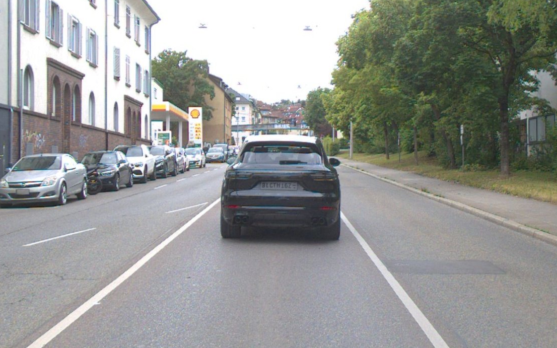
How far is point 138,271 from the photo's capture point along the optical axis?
10039mm

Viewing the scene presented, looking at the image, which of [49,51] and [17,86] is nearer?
[17,86]

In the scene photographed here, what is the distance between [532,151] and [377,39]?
32.7 feet

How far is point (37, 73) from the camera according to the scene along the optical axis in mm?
33938

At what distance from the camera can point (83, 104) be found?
41.7 metres

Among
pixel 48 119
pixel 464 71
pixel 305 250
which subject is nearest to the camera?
pixel 305 250

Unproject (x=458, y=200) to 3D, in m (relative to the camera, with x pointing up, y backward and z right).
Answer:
(-0.67, -21.35, 4.75)

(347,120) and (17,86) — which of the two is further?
(347,120)

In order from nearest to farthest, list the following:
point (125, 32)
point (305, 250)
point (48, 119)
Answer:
point (305, 250)
point (48, 119)
point (125, 32)

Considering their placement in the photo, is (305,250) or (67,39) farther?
(67,39)

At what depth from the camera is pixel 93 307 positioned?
25.6 ft

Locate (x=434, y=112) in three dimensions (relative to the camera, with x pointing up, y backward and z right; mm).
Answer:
(2971, -40956, 7908)

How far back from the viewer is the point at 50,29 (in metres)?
35.6

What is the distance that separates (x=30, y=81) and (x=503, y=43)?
62.8ft

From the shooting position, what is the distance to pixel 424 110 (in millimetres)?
40814

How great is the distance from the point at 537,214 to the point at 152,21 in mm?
48189

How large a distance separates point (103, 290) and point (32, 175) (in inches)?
577

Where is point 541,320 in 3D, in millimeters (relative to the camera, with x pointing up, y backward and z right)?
(-1261, -7315, 2372)

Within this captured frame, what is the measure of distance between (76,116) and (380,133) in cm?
3735

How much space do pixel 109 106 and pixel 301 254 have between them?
37.2 meters

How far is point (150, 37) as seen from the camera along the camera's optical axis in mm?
61196

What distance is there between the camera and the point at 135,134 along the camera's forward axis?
55531 millimetres

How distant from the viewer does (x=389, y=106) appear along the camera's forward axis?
53155mm
